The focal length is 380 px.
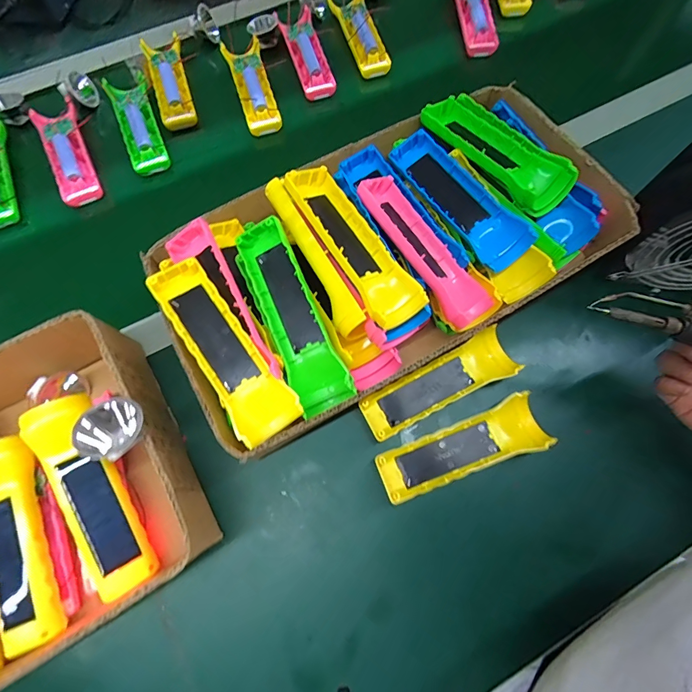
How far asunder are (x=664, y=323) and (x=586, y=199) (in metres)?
0.148

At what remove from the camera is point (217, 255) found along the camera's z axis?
0.314 m

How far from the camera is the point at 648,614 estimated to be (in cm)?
22.4

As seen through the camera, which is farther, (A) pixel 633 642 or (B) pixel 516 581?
(B) pixel 516 581

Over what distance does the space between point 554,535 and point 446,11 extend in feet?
2.257

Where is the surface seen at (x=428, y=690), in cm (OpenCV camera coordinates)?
(6.5, 26.9, 29.7)

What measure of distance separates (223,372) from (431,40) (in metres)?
0.616

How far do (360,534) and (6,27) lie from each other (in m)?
0.821

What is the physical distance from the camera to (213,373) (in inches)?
11.65

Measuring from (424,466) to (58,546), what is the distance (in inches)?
12.38

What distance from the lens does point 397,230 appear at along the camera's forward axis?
0.325m

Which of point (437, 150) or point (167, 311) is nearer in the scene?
point (167, 311)

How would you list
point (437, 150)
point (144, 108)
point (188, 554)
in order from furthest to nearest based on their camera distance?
point (144, 108)
point (437, 150)
point (188, 554)

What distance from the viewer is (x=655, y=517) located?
333 mm

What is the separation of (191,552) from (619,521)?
1.176ft

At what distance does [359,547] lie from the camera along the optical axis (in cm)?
33.4

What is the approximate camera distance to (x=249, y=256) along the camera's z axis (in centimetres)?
32.5

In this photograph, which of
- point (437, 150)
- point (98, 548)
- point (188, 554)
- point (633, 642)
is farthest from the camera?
point (437, 150)

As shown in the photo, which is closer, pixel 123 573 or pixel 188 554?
pixel 188 554

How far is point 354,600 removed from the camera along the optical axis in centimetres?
32.0

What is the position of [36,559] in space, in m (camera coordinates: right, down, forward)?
(-0.240, 0.165, 0.294)

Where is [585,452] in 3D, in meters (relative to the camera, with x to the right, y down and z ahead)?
(0.229, 0.101, 0.362)

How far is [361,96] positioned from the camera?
0.529 metres
